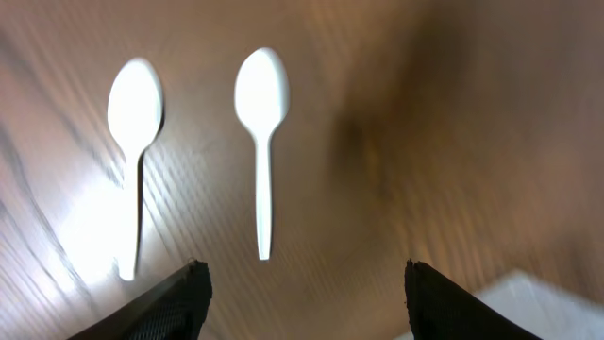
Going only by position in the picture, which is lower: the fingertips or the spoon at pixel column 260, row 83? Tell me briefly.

The fingertips are lower in the picture.

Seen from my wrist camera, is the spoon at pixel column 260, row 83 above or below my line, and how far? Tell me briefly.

You need 1.1 inches up.

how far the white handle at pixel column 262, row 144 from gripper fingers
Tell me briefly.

Distance is 6.5 inches.

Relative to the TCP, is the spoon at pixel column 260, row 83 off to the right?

No.

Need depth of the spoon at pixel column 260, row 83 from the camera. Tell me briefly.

I'd say 9.4 inches.

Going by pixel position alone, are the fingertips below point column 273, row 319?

No.

